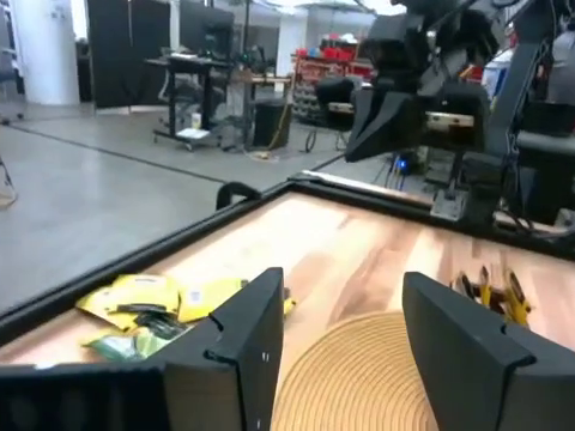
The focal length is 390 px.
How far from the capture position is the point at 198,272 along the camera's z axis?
1.552 feet

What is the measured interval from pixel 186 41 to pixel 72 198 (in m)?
2.230

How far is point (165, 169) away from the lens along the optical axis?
3.689 metres

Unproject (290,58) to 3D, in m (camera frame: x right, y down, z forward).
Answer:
(0.045, -2.119, 5.237)

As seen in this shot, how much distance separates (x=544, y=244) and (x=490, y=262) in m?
0.136

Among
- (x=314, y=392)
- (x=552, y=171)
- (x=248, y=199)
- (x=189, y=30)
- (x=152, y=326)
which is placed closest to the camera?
(x=314, y=392)

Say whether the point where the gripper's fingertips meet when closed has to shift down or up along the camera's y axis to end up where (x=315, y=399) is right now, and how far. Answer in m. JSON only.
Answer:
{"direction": "down", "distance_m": 0.126}

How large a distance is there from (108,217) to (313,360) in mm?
2597

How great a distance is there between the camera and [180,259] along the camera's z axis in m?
0.500

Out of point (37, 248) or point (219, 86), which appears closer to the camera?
point (37, 248)

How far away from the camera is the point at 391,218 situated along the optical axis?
70.2 cm

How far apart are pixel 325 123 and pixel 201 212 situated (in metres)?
2.472

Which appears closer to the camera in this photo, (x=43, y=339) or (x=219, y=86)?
(x=43, y=339)

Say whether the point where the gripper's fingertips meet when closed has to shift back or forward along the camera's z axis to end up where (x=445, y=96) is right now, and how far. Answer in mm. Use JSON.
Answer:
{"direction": "forward", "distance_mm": 227}

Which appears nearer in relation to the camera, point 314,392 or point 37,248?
point 314,392

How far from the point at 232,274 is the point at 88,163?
366.7 cm

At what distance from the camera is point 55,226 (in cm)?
244.7

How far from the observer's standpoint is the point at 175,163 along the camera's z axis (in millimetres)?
3889

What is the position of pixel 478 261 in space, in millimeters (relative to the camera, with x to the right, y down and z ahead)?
(290, 70, 568)

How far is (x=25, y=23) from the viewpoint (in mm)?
4950

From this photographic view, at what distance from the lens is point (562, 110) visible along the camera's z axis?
0.839 meters

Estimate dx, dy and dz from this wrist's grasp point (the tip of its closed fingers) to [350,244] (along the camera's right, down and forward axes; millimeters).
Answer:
(78, 24, 474)

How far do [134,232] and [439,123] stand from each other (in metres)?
2.382

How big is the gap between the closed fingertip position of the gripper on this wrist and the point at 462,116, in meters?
0.293

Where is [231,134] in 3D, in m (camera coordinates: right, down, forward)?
(-0.675, -0.988, 4.811)

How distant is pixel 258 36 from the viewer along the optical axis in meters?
5.179

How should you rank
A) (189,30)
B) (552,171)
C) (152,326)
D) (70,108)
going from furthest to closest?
(70,108) → (189,30) → (552,171) → (152,326)
